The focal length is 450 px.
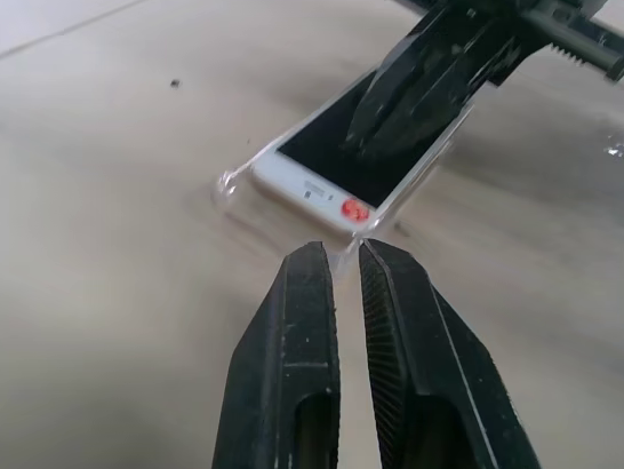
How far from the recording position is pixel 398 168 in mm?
187

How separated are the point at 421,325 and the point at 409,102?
0.136m

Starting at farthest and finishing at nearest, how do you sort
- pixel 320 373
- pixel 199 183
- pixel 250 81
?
pixel 250 81
pixel 199 183
pixel 320 373

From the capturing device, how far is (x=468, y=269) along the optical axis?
0.540ft

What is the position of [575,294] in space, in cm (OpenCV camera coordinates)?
(9.7, 2.2, 16.6)

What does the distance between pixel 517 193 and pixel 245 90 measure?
0.132 metres

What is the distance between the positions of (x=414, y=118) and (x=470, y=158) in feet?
0.141

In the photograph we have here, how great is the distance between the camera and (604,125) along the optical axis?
26.4 cm

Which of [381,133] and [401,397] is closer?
[401,397]

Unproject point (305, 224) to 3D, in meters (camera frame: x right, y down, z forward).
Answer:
(-0.002, -0.003, 0.163)

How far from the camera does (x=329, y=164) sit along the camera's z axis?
180 mm

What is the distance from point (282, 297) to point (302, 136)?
12.5 centimetres

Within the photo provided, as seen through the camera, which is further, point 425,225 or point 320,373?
point 425,225

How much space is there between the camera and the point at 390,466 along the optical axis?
0.066m

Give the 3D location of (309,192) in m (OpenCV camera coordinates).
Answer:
(-0.001, -0.016, 0.169)

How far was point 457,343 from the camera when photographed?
0.215 feet

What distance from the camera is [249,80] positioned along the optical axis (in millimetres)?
220

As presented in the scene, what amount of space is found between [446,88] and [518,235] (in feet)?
0.217

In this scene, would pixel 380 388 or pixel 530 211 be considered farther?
pixel 530 211

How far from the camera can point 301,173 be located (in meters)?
0.175

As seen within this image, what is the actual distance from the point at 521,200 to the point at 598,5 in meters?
0.084

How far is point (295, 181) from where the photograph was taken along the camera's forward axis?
17.2 centimetres

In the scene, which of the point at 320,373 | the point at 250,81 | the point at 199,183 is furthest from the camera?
the point at 250,81
